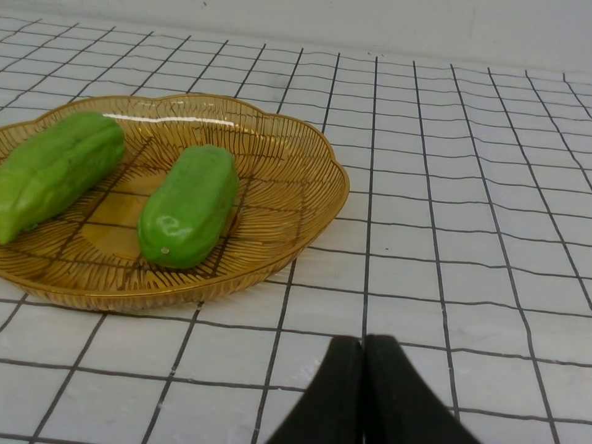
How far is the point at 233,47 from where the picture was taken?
0.708 metres

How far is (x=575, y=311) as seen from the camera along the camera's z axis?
331 mm

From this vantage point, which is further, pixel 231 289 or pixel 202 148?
pixel 202 148

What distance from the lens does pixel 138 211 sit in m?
0.399

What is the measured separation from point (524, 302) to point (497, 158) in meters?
0.197

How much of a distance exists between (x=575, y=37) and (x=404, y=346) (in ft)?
1.811

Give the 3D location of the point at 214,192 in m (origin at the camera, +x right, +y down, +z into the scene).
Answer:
(-0.049, -0.018, 0.344)

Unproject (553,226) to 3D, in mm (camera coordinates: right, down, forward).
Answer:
(194, 3, 409)

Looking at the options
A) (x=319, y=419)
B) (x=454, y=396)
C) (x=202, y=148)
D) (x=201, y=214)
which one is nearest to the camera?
(x=319, y=419)

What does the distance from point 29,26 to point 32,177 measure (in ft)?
1.520

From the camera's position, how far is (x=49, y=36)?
700mm

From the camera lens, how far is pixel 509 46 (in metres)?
0.690

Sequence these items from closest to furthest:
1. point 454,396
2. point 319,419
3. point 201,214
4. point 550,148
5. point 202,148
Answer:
point 319,419
point 454,396
point 201,214
point 202,148
point 550,148

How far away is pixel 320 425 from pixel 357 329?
23.6 cm

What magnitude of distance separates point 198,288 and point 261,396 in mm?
63

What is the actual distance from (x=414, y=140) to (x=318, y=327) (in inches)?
10.36

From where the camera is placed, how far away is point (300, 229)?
0.380m

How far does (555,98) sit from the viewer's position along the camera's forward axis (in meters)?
0.631

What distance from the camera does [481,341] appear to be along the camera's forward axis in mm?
307

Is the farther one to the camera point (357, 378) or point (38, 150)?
point (38, 150)

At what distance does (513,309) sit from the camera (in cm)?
33.0

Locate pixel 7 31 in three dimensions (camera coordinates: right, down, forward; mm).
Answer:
(-342, -228, 707)
